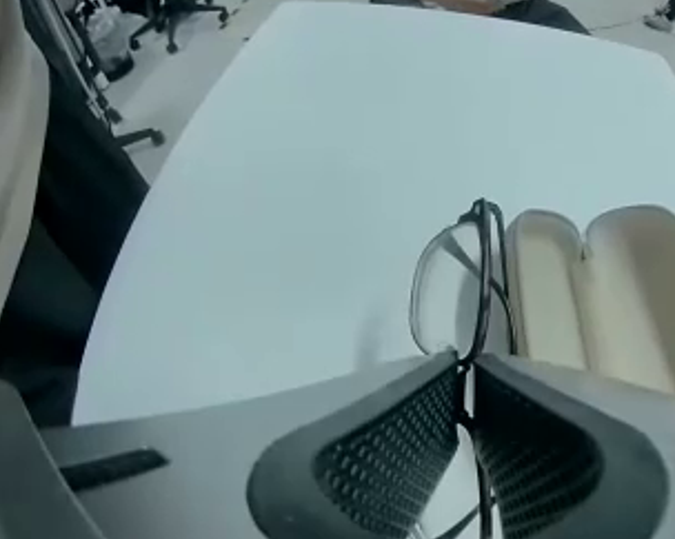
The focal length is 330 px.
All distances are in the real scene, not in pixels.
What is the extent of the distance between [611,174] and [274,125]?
0.334m

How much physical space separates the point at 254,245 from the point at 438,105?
8.47 inches

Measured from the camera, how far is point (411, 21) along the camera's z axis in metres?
0.363

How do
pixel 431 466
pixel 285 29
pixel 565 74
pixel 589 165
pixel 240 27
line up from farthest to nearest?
1. pixel 240 27
2. pixel 285 29
3. pixel 565 74
4. pixel 589 165
5. pixel 431 466

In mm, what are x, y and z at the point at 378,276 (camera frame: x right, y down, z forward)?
(28, 5, 243)

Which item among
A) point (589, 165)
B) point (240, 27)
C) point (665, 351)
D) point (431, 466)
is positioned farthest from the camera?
point (240, 27)

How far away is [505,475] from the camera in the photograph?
89 millimetres

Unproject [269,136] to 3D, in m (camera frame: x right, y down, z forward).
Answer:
(-0.068, -0.120, 0.311)

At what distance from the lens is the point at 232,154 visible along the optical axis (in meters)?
0.310

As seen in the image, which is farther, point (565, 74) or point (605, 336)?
point (565, 74)

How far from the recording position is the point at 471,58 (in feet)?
1.044

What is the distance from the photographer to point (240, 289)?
25.9cm

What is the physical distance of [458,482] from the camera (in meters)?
0.185

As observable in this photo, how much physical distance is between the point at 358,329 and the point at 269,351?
2.40 inches

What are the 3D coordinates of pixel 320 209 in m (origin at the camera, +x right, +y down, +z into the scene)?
(-0.014, -0.046, 0.272)

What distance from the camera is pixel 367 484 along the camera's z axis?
79mm

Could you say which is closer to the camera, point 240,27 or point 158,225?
point 158,225

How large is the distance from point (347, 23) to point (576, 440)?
1.571ft

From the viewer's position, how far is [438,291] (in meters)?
0.231

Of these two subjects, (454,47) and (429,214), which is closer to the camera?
(429,214)

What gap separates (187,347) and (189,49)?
214.3cm

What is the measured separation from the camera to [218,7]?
1815 mm

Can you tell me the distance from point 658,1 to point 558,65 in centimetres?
361.6
